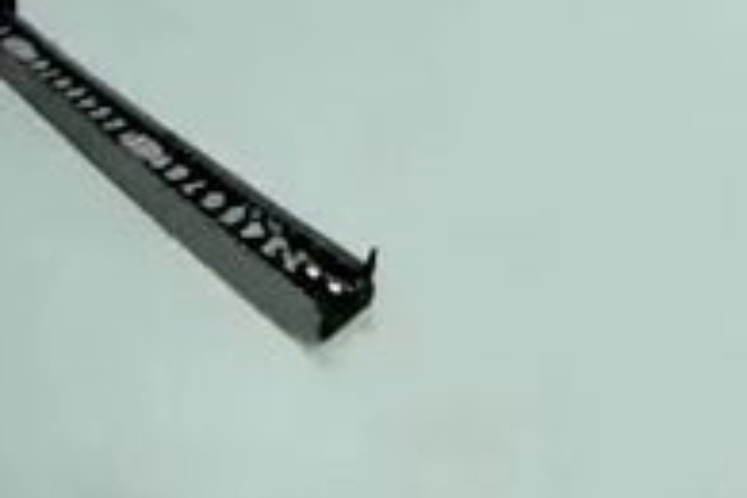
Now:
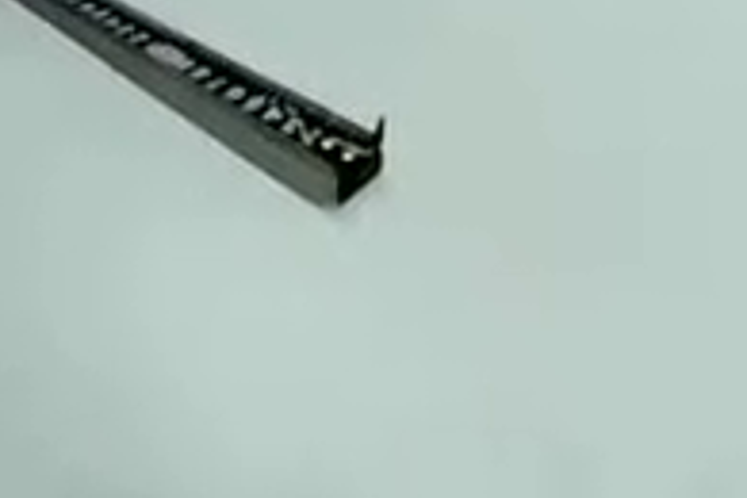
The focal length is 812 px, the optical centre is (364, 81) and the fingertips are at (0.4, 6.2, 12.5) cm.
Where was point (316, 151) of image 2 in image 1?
[298, 279]
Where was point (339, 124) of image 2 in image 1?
[326, 249]
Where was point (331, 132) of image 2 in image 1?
[317, 257]
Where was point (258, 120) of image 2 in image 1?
[237, 236]
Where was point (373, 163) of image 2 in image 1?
[362, 297]
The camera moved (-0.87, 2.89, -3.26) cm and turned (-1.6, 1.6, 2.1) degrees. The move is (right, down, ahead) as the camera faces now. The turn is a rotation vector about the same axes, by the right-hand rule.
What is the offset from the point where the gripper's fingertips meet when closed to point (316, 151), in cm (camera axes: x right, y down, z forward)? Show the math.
In image 1: (298, 279)
Lens distortion: small
With the camera's turn undone = (298, 279) rotated by (1.6, -1.6, -2.1) degrees = (282, 258)
Disparity in y = 258 - 151 = 107 px
Pixels from centre = 258 - 81 = 177 px
Depth = (focal length · move down - pixels from centre · move ahead) / disparity = (812 · 2.89 - 177 · (-3.26)) / 107 = (2346.68 - (-577.02)) / 107 = 2923.7 / 107 = 27.3 cm
Right of the camera = (x - centre x) · depth / focal length = (316 - 364) · 27.3 / 812 = -1.6 cm
Down from the camera = (y - centre y) · depth / focal length = (151 - 81) · 27.3 / 812 = 2.4 cm
From the fingertips = (right, down, depth) - fingertips = (-1.6, 2.4, 27.3) - (0.4, 6.2, 12.5) = (-2.0, -3.8, 14.8) cm
Between the fingers? no
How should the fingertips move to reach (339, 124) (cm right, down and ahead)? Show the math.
In image 1: (326, 249)
Lens distortion: small
With the camera's turn undone = (326, 249) rotated by (1.6, -1.6, -2.1) degrees = (309, 227)
Disparity in y = 227 - 124 = 103 px
Pixels from centre = 227 - 81 = 146 px
Depth = (focal length · move down - pixels from centre · move ahead) / disparity = (812 · 2.89 - 146 · (-3.26)) / 103 = (2346.68 - (-475.96)) / 103 = 2822.64 / 103 = 27.4 cm
Right of the camera = (x - centre x) · depth / focal length = (339 - 364) · 27.4 / 812 = -0.8 cm
Down from the camera = (y - centre y) · depth / focal length = (124 - 81) · 27.4 / 812 = 1.5 cm
From the fingertips = (right, down, depth) - fingertips = (-0.8, 1.5, 27.4) - (0.4, 6.2, 12.5) = (-1.2, -4.7, 14.9) cm
Between the fingers? no
